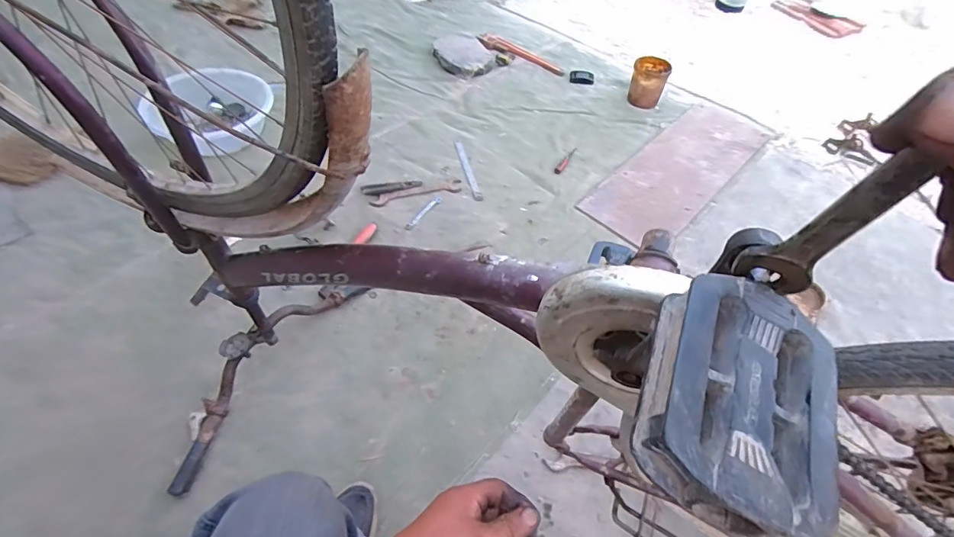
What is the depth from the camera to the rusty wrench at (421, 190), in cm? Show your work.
Edge pixels: (370, 201), (462, 184)
True span parallel to the image plane ≈ 25.6 cm
Apparent span = sqrt((462 - 370)^2 + (201 - 184)^2) = 94 px
Focal length ≈ 470 px
Distance = focal length * true span / apparent span = 470 * 25.6 / 94 = 128.0 cm
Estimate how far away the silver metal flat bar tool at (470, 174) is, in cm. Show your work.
Edge pixels: (456, 141), (479, 201)
True span parallel to the image plane ≈ 18.5 cm
Apparent span = sqrt((479 - 456)^2 + (201 - 141)^2) = 64 px
Distance = focal length * true span / apparent span = 470 * 18.5 / 64 = 135.9 cm
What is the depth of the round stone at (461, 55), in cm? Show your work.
Edge pixels: (432, 53), (496, 53)
True span parallel to the image plane ≈ 22.3 cm
Apparent span = 496 - 432 = 64 px
Distance = focal length * true span / apparent span = 470 * 22.3 / 64 = 163.8 cm
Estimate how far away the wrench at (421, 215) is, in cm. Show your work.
Edge pixels: (406, 229), (440, 197)
True span parallel to the image plane ≈ 12.4 cm
Apparent span = sqrt((440 - 406)^2 + (229 - 197)^2) = 47 px
Distance = focal length * true span / apparent span = 470 * 12.4 / 47 = 124.0 cm
